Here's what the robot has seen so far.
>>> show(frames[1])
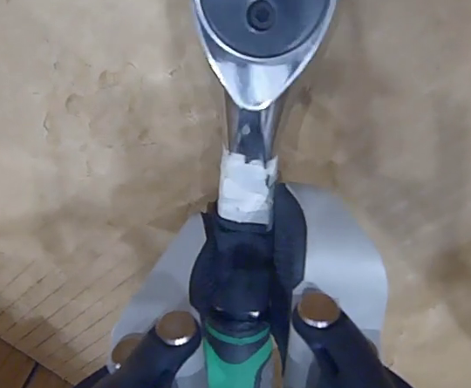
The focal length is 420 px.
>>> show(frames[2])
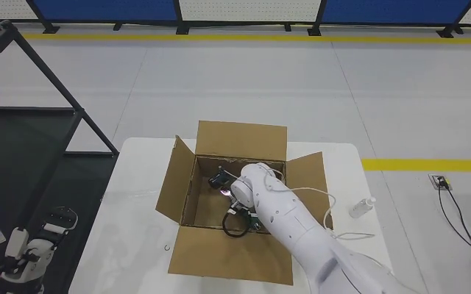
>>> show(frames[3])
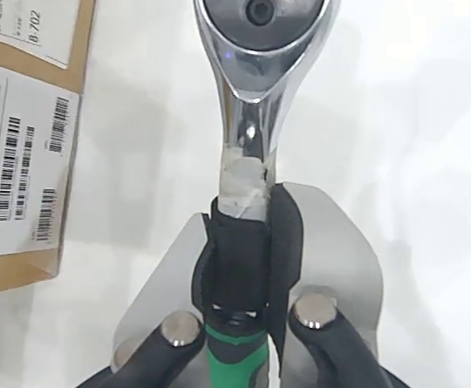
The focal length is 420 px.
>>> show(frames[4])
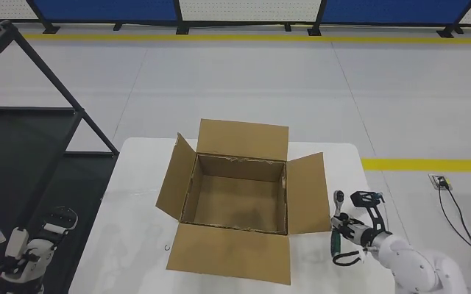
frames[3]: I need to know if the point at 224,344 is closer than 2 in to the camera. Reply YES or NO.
NO
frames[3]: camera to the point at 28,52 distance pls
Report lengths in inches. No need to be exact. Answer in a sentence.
The estimated depth of the point at 28,52 from the camera is 9 in.
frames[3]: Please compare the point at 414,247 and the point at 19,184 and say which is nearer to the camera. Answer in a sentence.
Comparing the point at 414,247 and the point at 19,184, the smaller distance from the camera belongs to the point at 414,247.
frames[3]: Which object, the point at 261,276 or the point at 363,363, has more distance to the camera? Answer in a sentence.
Of the point at 261,276 and the point at 363,363, the one with the larger depth is the point at 261,276.
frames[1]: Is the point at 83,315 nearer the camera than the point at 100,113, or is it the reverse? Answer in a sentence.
Of the two, the point at 83,315 and the point at 100,113, the one nearest the camera is the point at 100,113.
